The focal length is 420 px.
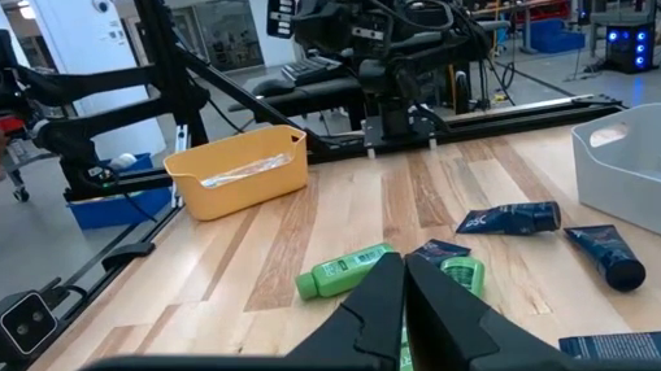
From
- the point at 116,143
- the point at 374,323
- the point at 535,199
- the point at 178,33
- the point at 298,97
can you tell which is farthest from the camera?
the point at 116,143

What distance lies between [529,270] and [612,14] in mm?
4344

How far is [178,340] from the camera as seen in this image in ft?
1.253

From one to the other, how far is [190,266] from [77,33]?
3.565 metres

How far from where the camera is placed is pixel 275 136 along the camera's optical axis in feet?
2.373

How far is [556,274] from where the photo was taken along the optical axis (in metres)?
0.352

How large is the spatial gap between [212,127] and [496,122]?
52.2cm

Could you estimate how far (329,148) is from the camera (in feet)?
2.555

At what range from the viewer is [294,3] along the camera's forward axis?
60.8 centimetres

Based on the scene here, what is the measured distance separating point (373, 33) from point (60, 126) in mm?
595

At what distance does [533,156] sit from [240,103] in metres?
0.490

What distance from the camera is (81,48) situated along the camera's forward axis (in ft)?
11.095

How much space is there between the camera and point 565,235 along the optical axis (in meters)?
0.402

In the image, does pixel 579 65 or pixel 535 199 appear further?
pixel 579 65

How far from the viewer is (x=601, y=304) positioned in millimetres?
308

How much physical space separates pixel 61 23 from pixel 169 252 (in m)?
3.532

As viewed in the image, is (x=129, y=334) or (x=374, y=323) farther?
(x=129, y=334)

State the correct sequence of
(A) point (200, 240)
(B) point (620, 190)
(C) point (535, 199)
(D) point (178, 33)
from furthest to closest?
(D) point (178, 33)
(A) point (200, 240)
(C) point (535, 199)
(B) point (620, 190)

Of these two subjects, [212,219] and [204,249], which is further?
[212,219]

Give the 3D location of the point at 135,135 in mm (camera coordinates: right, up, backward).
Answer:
(-1580, 404, -3556)

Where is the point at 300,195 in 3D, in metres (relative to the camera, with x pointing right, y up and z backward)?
(-0.044, -0.015, -0.647)

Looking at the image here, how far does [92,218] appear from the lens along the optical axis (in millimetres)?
3055

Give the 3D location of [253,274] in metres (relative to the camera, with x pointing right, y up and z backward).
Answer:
(-0.082, -0.097, -0.462)
